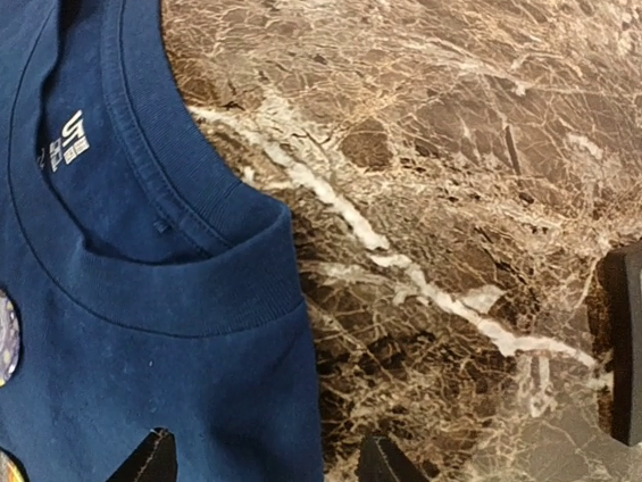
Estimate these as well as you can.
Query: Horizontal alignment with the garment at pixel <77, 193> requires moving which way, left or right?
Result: left
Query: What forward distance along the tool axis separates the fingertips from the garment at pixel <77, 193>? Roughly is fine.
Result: 67 mm
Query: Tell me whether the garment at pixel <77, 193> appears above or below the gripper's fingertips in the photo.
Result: above
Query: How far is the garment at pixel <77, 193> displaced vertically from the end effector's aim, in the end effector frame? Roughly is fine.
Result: up: 49 mm
